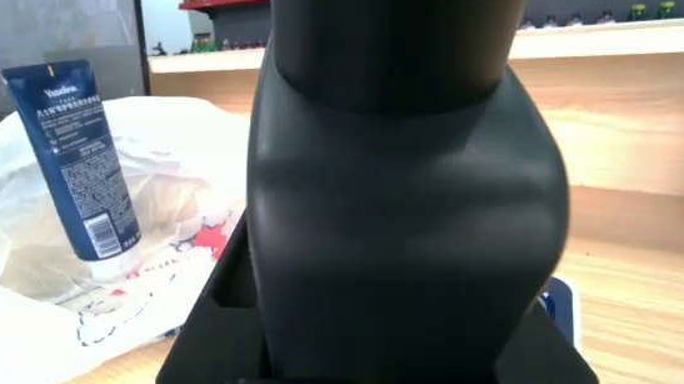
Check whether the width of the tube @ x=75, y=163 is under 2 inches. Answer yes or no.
No.

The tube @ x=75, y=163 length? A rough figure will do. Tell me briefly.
At full length, the tube @ x=75, y=163 measures close to 7 inches.

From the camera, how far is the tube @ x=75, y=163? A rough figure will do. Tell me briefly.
The camera sees the tube @ x=75, y=163 at a depth of 13 inches.

